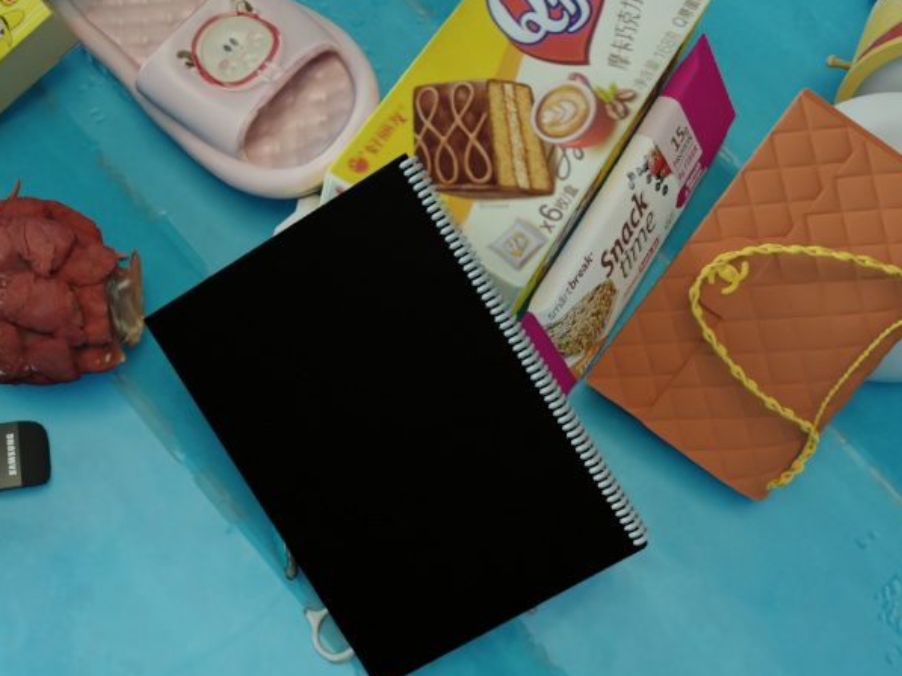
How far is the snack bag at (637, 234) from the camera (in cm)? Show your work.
Edge pixels: (720, 72), (545, 357)
Real size: about 17.4 cm
Size in pixels = sqrt((720 - 545)^2 + (357 - 72)^2) = 334 px
Focal length: about 1390 px
Distance from the camera = focal length * real size / size in pixels = 1390 * 17.4 / 334 = 72.4 cm
